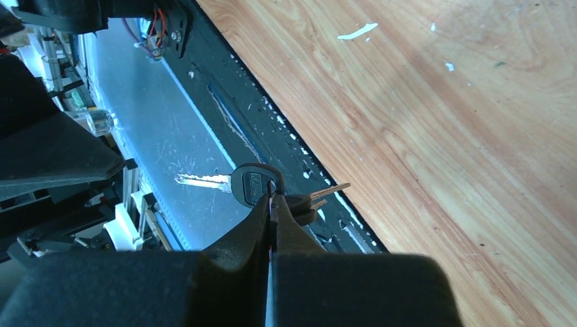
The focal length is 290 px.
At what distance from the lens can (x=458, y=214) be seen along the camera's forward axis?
205mm

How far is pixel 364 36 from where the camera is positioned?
0.214 m

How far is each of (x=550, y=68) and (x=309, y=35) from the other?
16.4 cm

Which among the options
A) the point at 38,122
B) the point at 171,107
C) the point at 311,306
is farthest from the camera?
the point at 171,107

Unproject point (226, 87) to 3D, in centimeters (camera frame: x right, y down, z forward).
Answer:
(-7.4, -9.2, 36.1)

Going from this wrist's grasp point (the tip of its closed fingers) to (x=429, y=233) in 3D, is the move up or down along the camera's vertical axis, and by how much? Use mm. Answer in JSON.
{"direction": "down", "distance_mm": 36}

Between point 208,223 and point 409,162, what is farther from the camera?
point 208,223

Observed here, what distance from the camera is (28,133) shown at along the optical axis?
0.546ft

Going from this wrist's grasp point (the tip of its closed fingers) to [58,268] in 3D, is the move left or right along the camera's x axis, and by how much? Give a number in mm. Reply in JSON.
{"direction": "left", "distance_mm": 19}

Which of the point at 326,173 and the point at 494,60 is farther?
the point at 326,173

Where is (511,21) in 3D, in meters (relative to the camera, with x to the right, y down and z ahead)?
(0.119, -0.074, 0.153)

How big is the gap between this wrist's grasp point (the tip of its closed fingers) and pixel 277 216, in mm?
42

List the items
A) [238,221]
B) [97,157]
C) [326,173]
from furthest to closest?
1. [238,221]
2. [326,173]
3. [97,157]

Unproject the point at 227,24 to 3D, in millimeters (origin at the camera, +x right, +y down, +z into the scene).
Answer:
(-64, -151, 321)

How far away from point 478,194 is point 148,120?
1.884 ft

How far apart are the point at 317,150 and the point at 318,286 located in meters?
0.254

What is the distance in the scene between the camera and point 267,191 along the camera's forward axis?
0.483ft

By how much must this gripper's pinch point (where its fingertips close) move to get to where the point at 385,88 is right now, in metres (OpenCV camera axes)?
(0.079, -0.074, 0.066)

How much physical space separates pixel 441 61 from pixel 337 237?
19.1 centimetres

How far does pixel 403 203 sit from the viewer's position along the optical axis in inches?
9.22

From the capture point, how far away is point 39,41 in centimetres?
107.2

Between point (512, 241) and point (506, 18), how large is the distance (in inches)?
5.28

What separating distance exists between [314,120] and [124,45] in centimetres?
47.1

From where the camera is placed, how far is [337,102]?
250mm

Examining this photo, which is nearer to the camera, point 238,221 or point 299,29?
point 299,29

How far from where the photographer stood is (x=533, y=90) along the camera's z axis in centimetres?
15.6

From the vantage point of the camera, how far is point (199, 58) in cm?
38.1
